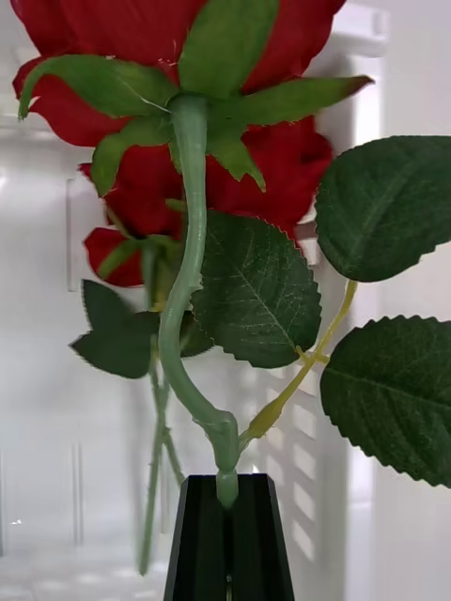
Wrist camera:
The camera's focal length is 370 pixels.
Prompt: Assess if the surface at column 425, row 305 is at a larger distance from the camera than the surface at column 40, row 163. Yes or no?
Response: yes

Prompt: please estimate depth for the surface at column 433, row 51
Report lengths in millimeters.
Response: 302 mm

Prompt: How far is the surface at column 163, row 257 from the surface at column 59, row 369, in millimeters?
Response: 105 mm

Prompt: From the camera, how far is the surface at column 163, row 257, in millimeters?
Response: 231 mm

Prompt: distance from camera to the surface at column 70, row 273, in millimeters?
Response: 246 mm

Prompt: 100 mm: is the surface at column 45, row 584 farther than that from the camera? Yes or no?
Response: yes

Prompt: What's the distance between the surface at column 70, row 273 and the surface at column 40, row 163, in millimeters?
Response: 74 mm

Prompt: depth of the surface at column 59, row 369
Report lengths in millimeters.
Response: 248 mm

